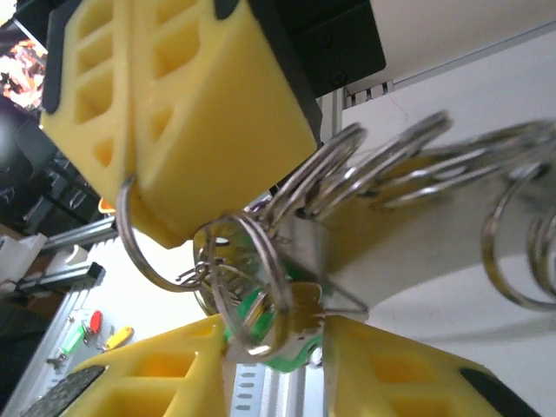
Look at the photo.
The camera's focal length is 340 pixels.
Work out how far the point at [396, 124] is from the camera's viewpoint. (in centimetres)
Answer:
Estimated at 51.2 centimetres.
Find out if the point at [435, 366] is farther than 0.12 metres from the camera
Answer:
nope
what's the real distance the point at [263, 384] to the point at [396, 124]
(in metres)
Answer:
Roughly 0.399 metres in a straight line.
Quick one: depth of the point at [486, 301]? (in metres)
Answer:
Somewhere near 0.305 metres.
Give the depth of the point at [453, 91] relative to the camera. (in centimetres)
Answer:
I'd estimate 49.4 centimetres.
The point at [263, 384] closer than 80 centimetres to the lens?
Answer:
yep
